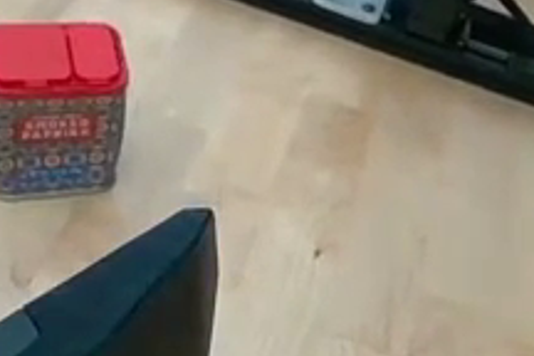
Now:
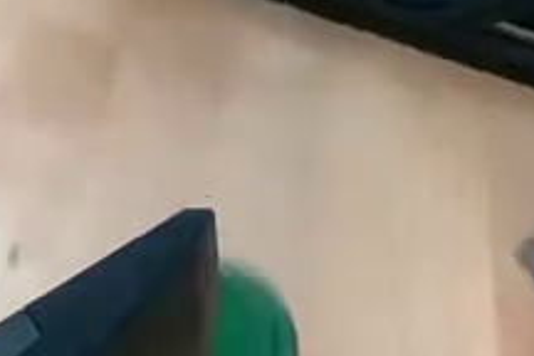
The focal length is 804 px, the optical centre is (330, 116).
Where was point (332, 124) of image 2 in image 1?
[522, 177]
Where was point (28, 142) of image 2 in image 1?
[317, 178]
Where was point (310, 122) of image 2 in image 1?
[505, 175]
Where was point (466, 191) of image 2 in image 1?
out of view
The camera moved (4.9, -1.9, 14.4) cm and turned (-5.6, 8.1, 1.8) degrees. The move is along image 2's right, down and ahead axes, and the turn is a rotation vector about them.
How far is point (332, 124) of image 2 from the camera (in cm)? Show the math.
Match in image 1: (522, 177)
Lens distortion: small
Without the rotation = (522, 177) rotated by (5.6, -8.1, -1.8) degrees = (405, 94)
Disparity in x = 405 − 332 = 73 px
Pixels from centre = 405 − 330 = 75 px
Depth = (focal length × move right − pixels from centre × move ahead) / disparity = (804 × 4.9 − 75 × 14.4) / 73 = (3939.6 − 1080) / 73 = 2859.6 / 73 = 39.2 cm
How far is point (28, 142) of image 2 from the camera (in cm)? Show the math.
Match in image 1: (317, 178)
Lens distortion: small
Without the rotation = (317, 178) rotated by (5.6, -8.1, -1.8) degrees = (203, 102)
Disparity in x = 203 − 28 = 175 px
Pixels from centre = 203 − 330 = -127 px
Depth = (focal length × move right − pixels from centre × move ahead) / disparity = (804 × 4.9 − (-127) × 14.4) / 175 = (3939.6 − (-1828.8)) / 175 = 5768.4 / 175 = 33.0 cm
